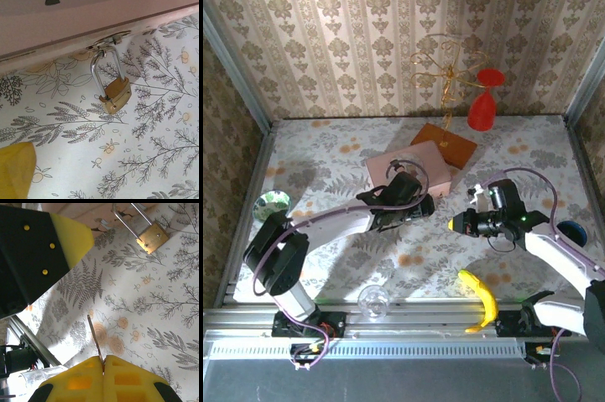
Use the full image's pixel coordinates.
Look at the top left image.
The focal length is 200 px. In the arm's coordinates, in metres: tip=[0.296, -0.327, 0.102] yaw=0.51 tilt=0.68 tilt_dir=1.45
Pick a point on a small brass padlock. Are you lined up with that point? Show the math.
Small brass padlock: pixel (116, 97)
Spot straight below the gripper: (74, 125)
Offset right in the image ≈ 0.029 m
Offset up in the image ≈ 0.024 m
Image right, in the arm's axes = (cos(yaw), sin(yaw)) = (cos(0.51), sin(0.51)) = (0.873, 0.488)
Image up, in the arm's axes = (-sin(yaw), cos(yaw)) = (-0.488, 0.873)
Move = offset right × image right + offset up × image up = 0.029 × (0.873, 0.488) + 0.024 × (-0.488, 0.873) = (0.014, 0.035) m
New position = tip + move = (0.296, -0.327) + (0.014, 0.035) = (0.310, -0.292) m
Length of the move = √(0.014² + 0.035²) = 0.038 m
Lined up (within 0.02 m)? 0.038 ≥ 0.02, so no
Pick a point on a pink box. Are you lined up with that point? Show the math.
Pink box: pixel (102, 1)
Spot straight below the gripper: (74, 125)
Offset right in the image ≈ -0.007 m (measured in the arm's xy plane; from this camera angle, the point appears right of the landing spot)
Offset up in the image ≈ 0.072 m
Image right, in the arm's axes = (cos(yaw), sin(yaw)) = (cos(0.51), sin(0.51)) = (0.873, 0.488)
Image up, in the arm's axes = (-sin(yaw), cos(yaw)) = (-0.488, 0.873)
Move = offset right × image right + offset up × image up = -0.007 × (0.873, 0.488) + 0.072 × (-0.488, 0.873) = (-0.041, 0.059) m
New position = tip + move = (0.296, -0.327) + (-0.041, 0.059) = (0.255, -0.268) m
Length of the move = √((-0.041)² + 0.059²) = 0.072 m
Lined up (within 0.02 m)? 0.072 ≥ 0.02, so no
